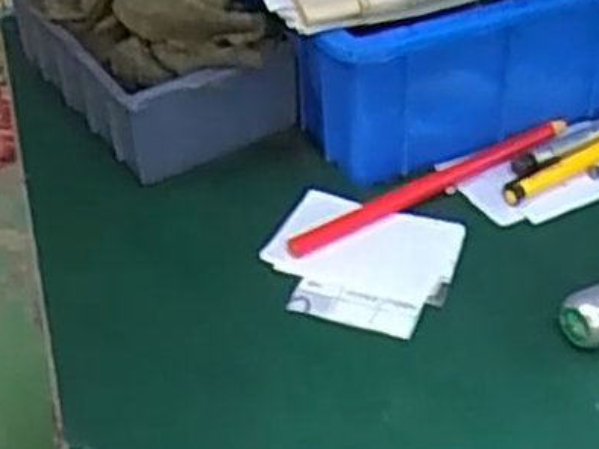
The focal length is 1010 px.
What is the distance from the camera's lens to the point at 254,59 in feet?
1.58

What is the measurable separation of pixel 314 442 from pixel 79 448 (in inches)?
3.40

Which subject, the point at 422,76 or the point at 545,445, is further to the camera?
the point at 422,76

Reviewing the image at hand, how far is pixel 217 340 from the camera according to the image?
0.41 meters

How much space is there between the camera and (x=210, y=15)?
1.526ft

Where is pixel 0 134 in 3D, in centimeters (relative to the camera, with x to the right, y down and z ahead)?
(-54.7, -16.5, 191.3)

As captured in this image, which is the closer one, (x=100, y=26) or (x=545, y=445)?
(x=545, y=445)

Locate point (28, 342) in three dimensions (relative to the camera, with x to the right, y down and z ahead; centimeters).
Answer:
(-40.9, 17.9, 156.2)

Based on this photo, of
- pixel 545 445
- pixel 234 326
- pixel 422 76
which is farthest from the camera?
pixel 422 76

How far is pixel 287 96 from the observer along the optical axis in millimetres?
497

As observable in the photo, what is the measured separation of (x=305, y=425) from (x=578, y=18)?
0.23 metres

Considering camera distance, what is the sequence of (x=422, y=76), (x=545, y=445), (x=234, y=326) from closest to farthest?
(x=545, y=445)
(x=234, y=326)
(x=422, y=76)

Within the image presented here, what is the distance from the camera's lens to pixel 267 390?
39.5 cm

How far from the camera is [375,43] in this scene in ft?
1.40

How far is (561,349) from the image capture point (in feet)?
1.31

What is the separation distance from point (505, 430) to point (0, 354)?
1278mm

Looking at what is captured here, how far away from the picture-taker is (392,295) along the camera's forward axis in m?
0.42

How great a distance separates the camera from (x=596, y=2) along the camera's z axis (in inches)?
18.34

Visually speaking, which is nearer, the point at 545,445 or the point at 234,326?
the point at 545,445

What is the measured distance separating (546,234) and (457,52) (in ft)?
0.31

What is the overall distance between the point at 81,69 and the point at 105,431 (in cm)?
19.7

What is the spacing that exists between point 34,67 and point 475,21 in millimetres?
258

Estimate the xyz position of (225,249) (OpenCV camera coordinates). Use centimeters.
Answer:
(-3.3, 1.1, 45.6)
